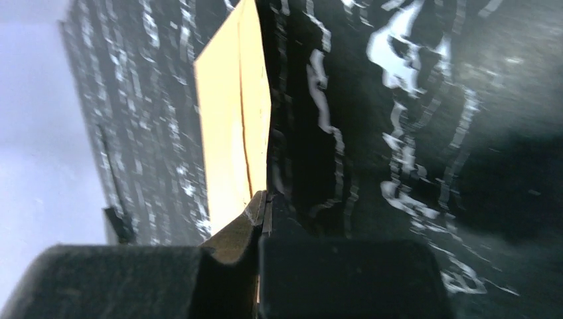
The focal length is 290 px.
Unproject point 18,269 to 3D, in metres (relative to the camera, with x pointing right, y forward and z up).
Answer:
(-0.668, 0.722, -0.271)

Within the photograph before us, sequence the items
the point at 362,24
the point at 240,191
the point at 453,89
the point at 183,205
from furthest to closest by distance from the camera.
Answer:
the point at 183,205 > the point at 240,191 > the point at 362,24 > the point at 453,89

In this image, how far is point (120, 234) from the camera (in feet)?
2.269

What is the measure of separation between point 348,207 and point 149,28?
13.01 inches

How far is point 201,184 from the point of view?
0.347 metres

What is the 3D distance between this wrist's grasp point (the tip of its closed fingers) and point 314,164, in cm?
6.8

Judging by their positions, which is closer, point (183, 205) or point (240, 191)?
point (240, 191)

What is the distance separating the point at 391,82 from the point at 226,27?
0.499 ft

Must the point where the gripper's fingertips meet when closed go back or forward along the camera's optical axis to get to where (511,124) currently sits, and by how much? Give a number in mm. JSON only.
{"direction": "back", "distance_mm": 28}

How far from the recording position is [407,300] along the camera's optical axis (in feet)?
0.096

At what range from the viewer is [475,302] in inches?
5.83

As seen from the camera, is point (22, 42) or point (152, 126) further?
point (22, 42)

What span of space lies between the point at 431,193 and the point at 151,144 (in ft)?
1.336

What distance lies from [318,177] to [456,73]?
107 millimetres

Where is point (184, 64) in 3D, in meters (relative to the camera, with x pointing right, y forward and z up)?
(-0.105, 0.311, 0.106)

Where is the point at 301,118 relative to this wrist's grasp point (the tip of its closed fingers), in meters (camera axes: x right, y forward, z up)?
(0.022, 0.058, 0.049)

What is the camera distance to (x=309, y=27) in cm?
18.4

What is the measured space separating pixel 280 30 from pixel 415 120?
0.113m

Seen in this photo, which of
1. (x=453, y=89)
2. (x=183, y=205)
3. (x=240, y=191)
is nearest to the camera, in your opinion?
(x=453, y=89)

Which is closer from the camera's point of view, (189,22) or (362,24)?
(362,24)

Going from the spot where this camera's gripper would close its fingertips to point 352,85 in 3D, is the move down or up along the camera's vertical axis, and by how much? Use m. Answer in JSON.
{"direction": "up", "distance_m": 0.063}

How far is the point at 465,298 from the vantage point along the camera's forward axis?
0.151 m

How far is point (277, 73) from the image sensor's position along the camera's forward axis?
21.4 centimetres

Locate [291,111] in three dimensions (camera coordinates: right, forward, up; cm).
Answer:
(0.7, 21.2, 3.7)

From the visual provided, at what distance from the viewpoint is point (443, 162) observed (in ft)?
0.473

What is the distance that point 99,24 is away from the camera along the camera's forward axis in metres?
0.498

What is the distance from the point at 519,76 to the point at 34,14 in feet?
3.161
